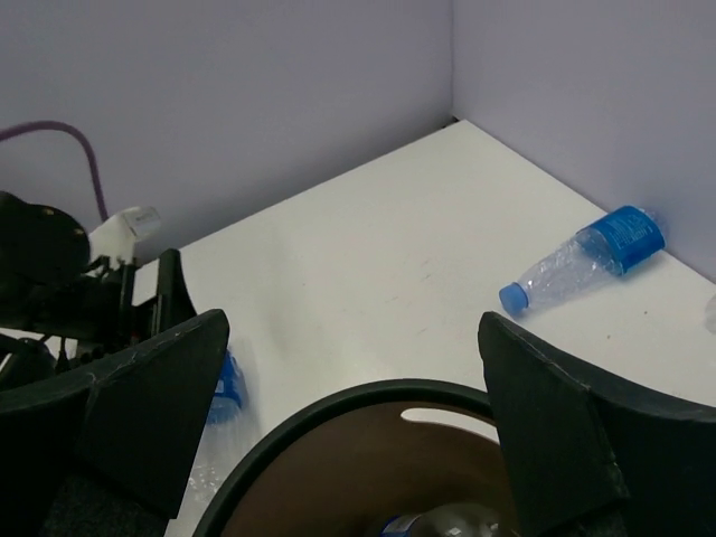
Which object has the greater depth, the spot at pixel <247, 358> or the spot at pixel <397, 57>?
The spot at pixel <397, 57>.

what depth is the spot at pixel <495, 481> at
Around 24.9 cm.

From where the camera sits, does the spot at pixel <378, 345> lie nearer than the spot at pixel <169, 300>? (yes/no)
No.

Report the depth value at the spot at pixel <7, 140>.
Around 58.6 cm.

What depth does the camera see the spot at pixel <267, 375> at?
Around 53.7 cm.

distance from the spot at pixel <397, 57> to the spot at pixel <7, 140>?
Around 59.9 cm.

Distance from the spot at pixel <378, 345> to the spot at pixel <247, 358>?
Around 17.0 cm.

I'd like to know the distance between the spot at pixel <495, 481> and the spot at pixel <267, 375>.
Around 34.8 cm.

